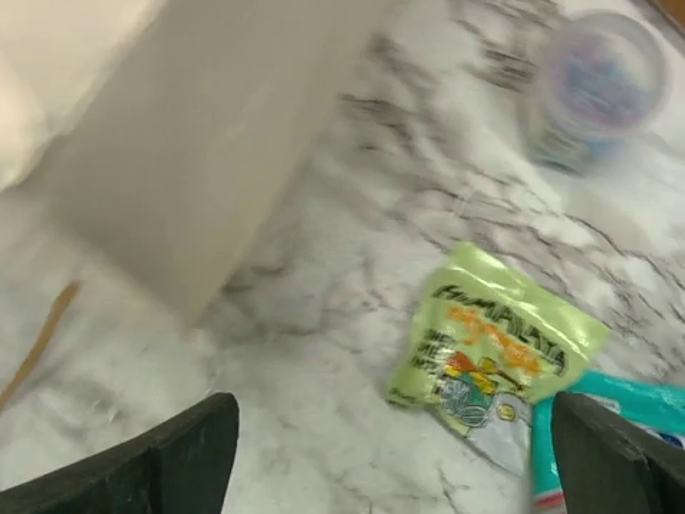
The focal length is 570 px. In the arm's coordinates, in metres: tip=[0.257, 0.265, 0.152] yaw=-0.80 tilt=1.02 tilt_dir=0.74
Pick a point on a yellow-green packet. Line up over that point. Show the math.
Yellow-green packet: at (493, 346)
Where the gripper would land: (388, 407)
Offset right in the image ≈ 0.051 m
Offset up in the image ≈ 0.030 m
Image right, in the arm's axes = (cos(yaw), sin(yaw)) = (cos(-0.80), sin(-0.80)) = (0.697, -0.717)
Image up, in the arm's axes = (-sin(yaw), cos(yaw)) = (0.717, 0.697)
Move = offset right × image right + offset up × image up = 0.051 × (0.697, -0.717) + 0.030 × (0.717, 0.697) = (0.057, -0.016) m
Target = tip + move = (0.257, 0.265) + (0.057, -0.016) = (0.314, 0.249) m
Length of the move = √(0.057² + (-0.016)²) = 0.059 m
Lined up before the move (within 0.02 m)? 0.059 ≥ 0.02, so no
